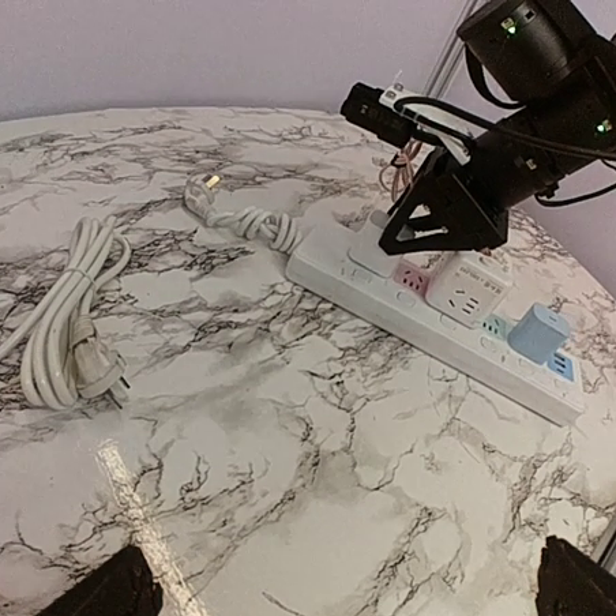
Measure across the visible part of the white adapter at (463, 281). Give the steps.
Actual size: about 5.8 cm
Edges: (441, 267), (498, 304)
Apparent size = sqrt((498 - 441)^2 + (304 - 267)^2) = 68 px
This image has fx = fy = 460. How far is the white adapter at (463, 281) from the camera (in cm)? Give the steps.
Depth = focal length * actual size / apparent size = 460 * 5.8 / 68 = 39.2 cm
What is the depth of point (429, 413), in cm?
35.3
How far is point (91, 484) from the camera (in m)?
0.223
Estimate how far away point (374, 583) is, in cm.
24.5
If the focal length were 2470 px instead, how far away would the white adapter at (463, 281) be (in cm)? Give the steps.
Depth = focal length * actual size / apparent size = 2470 * 5.8 / 68 = 210.7 cm
